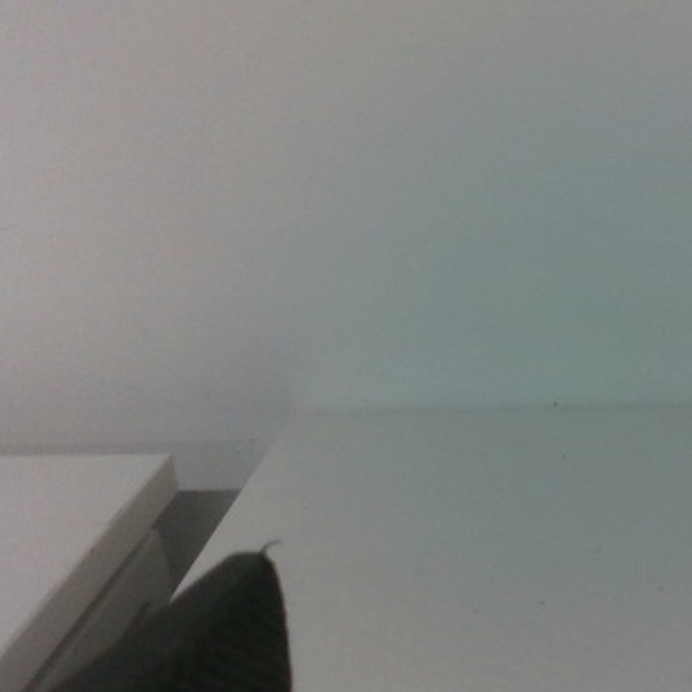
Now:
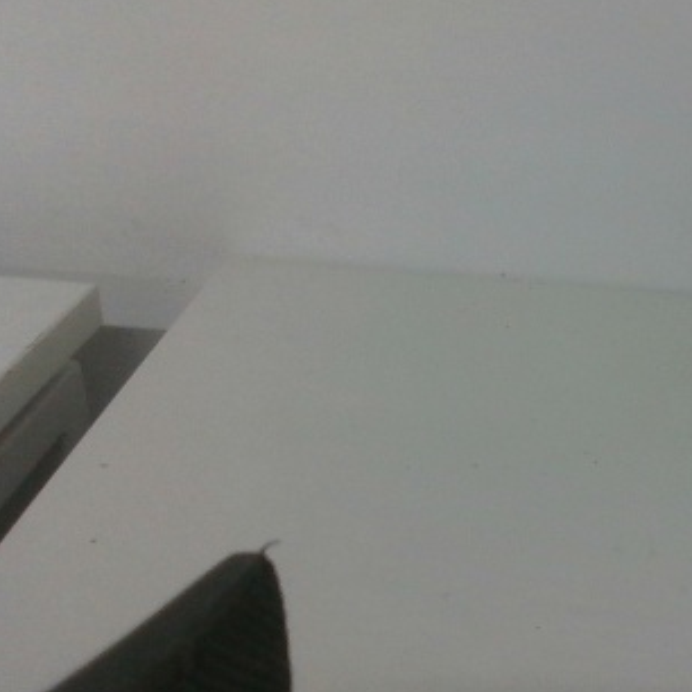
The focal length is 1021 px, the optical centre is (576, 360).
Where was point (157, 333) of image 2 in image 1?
[231, 494]
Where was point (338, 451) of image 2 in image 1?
[408, 600]
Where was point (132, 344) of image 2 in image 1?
[208, 508]
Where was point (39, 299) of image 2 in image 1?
[120, 474]
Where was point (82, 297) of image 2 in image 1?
[158, 468]
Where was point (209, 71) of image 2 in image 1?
[265, 245]
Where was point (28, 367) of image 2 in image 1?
[112, 541]
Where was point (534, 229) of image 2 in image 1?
[581, 360]
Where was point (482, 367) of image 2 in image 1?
[542, 502]
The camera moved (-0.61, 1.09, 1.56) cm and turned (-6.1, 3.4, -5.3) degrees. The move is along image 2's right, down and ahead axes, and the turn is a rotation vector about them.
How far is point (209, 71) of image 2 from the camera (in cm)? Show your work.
Same point in image 1: (265, 245)
Lens distortion: small
Without the rotation = (265, 245) rotated by (6.1, -3.4, 5.3) degrees = (208, 97)
Parallax in y = 97 - 71 = 26 px
Pixels from centre = 97 - 360 = -263 px
Depth = (focal length * move down - pixels from centre * move ahead) / parallax = (1021 * 1.09 - (-263) * 1.56) / 26 = (1112.89 - (-410.28)) / 26 = 1523.17 / 26 = 58.6 cm
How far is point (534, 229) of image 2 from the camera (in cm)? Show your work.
Same point in image 1: (581, 360)
Lens distortion: small
Without the rotation = (581, 360) rotated by (6.1, -3.4, 5.3) degrees = (525, 249)
Parallax in y = 249 - 229 = 20 px
Pixels from centre = 249 - 360 = -111 px
Depth = (focal length * move down - pixels from centre * move ahead) / parallax = (1021 * 1.09 - (-111) * 1.56) / 20 = (1112.89 - (-173.16)) / 20 = 1286.05 / 20 = 64.3 cm
